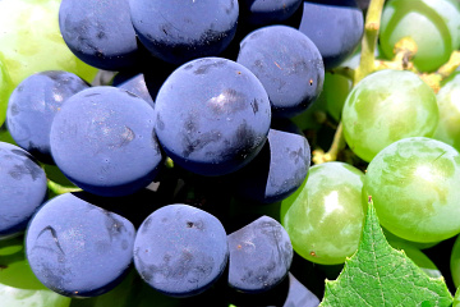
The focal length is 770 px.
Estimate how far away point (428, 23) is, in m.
0.135
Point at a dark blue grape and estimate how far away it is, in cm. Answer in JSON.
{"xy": [212, 117], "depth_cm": 10.2}
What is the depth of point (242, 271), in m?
0.115
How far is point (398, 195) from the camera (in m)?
0.113
